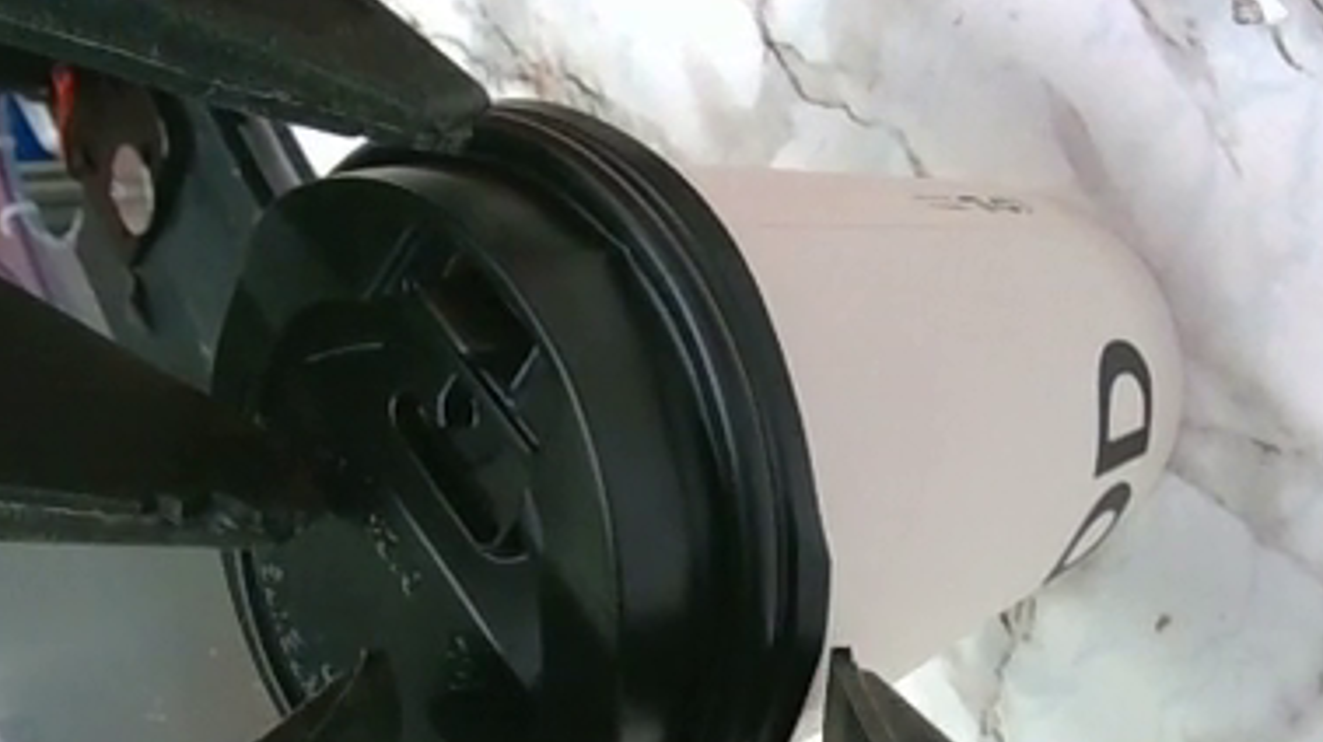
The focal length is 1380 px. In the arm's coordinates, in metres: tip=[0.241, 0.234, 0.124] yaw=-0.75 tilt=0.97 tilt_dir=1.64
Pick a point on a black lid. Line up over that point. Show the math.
Black lid: at (519, 330)
Where the gripper would land: (608, 703)
Error right in the picture ≈ -0.001 m
Error up in the picture ≈ 0.041 m
Picture right, in the arm's axes = (cos(yaw), sin(yaw)) = (cos(-0.75), sin(-0.75)) = (0.732, -0.682)
Picture up, in the arm's axes = (-sin(yaw), cos(yaw)) = (0.682, 0.732)
Move = error right × picture right + error up × picture up = -0.001 × (0.732, -0.682) + 0.041 × (0.682, 0.732) = (0.027, 0.031) m
Goal = tip + move = (0.241, 0.234) + (0.027, 0.031) = (0.268, 0.265) m
Length of the move = √(0.027² + 0.031²) = 0.041 m
Lined up already (within 0.02 m)? 0.041 ≥ 0.02, so no
